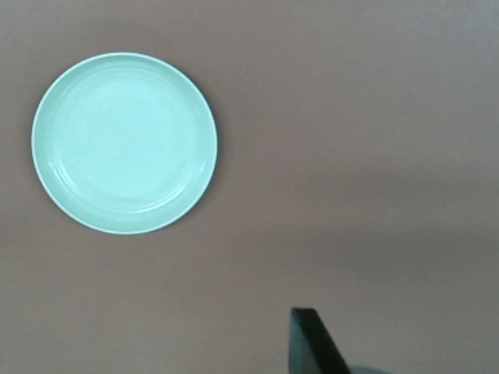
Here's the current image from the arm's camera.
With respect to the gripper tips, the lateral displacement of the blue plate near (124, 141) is 5 centimetres left.
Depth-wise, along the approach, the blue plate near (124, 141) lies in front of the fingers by 39 centimetres.
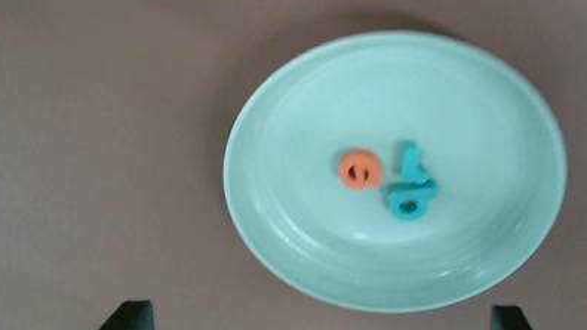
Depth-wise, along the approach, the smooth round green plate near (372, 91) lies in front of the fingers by 17 centimetres.
